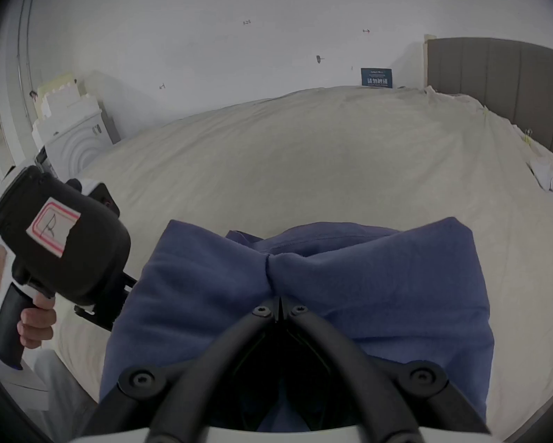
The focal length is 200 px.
Query: Does point (232, 293) appear closer to the camera than point (153, 189) in this picture?
Result: yes
Query: Compute the depth of point (308, 321) in camera coordinates.
Result: 7.5 cm
Query: For this image, determine the depth of point (145, 228).
Result: 23.4 cm
Query: Which of these is closer to the viewer: point (454, 176) or point (164, 199)?
Result: point (454, 176)
Query: distance point (454, 176) and point (145, 228)
Result: 41.4 cm
